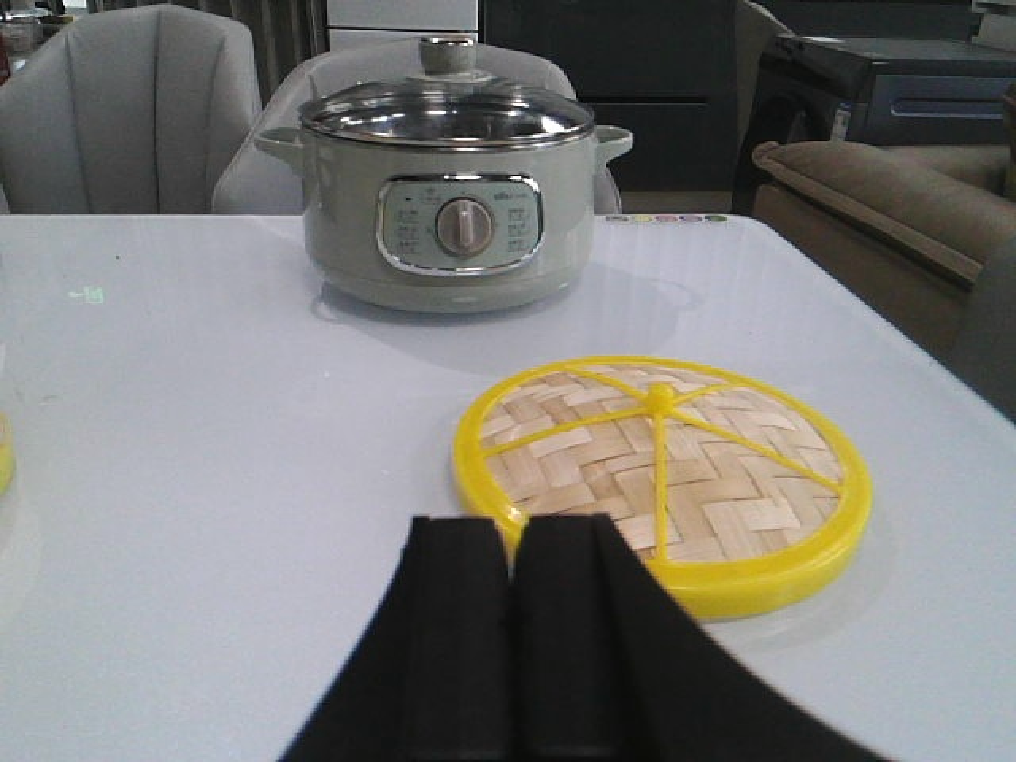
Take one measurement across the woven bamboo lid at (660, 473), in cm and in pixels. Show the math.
Actual span ≈ 21.4 cm
Opposite edges: (473, 403), (855, 546)
Span in the image = √((855 − 473)² + (546 − 403)²) = 408 px
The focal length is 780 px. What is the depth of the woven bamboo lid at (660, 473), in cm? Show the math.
Distance = focal length × actual span / span in the image = 780 × 21.4 / 408 = 40.9 cm
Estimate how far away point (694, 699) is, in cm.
7.5
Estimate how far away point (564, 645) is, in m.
0.09
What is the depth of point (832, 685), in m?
0.31
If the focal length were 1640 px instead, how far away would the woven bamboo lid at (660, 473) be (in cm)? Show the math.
Distance = focal length × actual span / span in the image = 1640 × 21.4 / 408 = 86.0 cm
